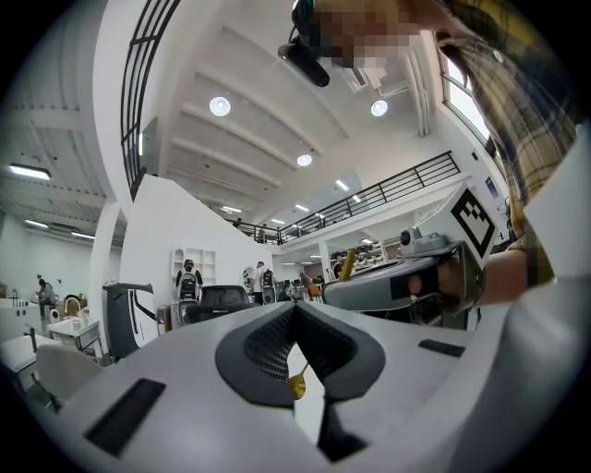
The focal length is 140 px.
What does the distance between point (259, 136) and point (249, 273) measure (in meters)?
4.758

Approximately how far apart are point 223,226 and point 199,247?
0.884 m

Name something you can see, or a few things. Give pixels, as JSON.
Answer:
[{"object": "gold spoon", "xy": [298, 382]}]

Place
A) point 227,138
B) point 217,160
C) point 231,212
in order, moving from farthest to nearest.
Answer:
1. point 231,212
2. point 217,160
3. point 227,138

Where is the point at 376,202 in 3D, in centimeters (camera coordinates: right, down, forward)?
(273.2, -108.3, 419.9)

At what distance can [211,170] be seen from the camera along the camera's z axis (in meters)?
5.134

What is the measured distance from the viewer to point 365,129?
4.108 meters

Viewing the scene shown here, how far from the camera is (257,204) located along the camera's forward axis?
7.688m

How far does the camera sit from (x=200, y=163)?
15.372 ft

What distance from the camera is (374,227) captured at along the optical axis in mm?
4499

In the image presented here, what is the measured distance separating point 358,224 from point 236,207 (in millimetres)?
6159

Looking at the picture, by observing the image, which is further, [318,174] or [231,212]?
[231,212]

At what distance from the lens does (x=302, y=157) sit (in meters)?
4.266

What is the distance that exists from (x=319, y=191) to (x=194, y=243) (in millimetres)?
5216

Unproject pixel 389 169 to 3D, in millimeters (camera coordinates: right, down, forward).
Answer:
(3178, -2206, 3890)

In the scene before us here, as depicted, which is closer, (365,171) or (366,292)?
(366,292)

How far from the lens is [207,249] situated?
297.3 cm

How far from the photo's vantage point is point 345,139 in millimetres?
4793
